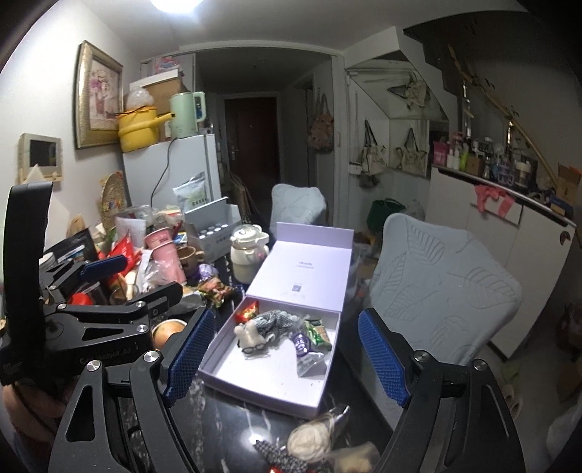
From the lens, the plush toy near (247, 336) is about 415 millimeters away.
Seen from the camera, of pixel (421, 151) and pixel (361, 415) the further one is pixel (421, 151).
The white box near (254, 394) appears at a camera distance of 299 millimeters.
